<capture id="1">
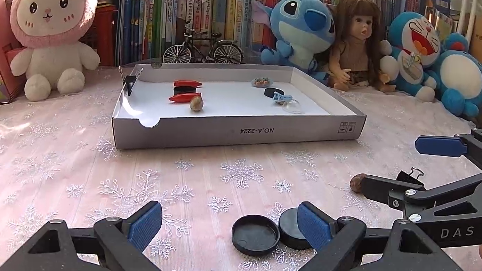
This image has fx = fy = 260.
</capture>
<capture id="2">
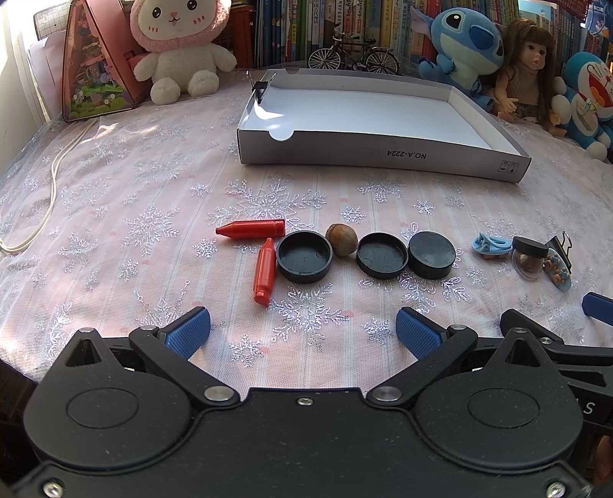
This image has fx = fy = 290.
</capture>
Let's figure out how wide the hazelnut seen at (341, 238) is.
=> 17 millimetres
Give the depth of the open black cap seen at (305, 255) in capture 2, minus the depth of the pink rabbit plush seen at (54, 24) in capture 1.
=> -141 millimetres
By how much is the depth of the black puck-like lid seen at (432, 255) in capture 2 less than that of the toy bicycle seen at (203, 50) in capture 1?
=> 393 millimetres
